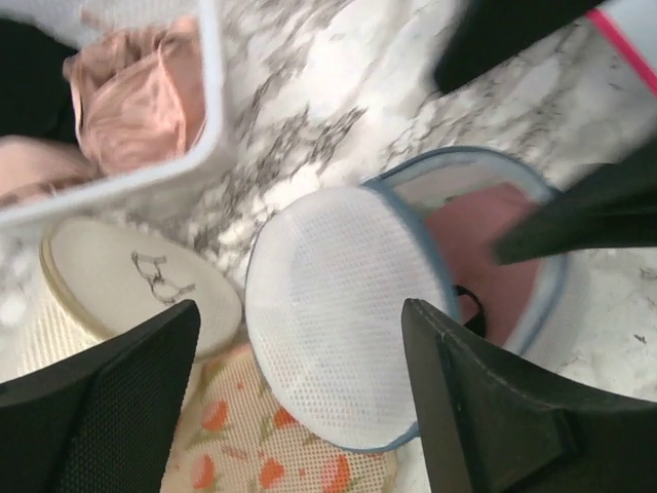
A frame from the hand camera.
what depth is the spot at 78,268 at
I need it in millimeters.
308 mm
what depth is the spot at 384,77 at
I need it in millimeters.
409 mm
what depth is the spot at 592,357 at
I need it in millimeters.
326 mm
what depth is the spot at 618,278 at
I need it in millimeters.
330 mm
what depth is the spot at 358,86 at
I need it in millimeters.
415 mm
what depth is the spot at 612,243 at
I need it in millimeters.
132 mm
